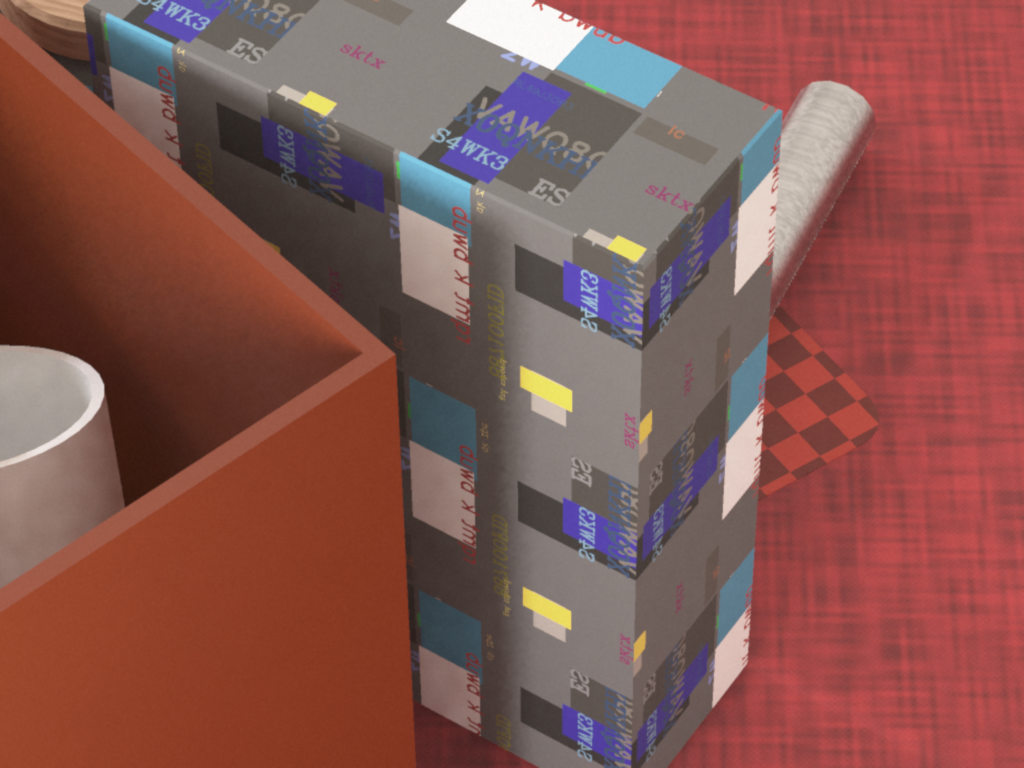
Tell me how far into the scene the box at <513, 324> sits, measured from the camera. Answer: About 35.1 inches.
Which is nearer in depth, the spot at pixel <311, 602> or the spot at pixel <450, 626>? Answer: The spot at pixel <311, 602>.
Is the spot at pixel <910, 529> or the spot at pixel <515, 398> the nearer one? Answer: The spot at pixel <515, 398>.
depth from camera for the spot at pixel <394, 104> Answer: About 34.8 inches.
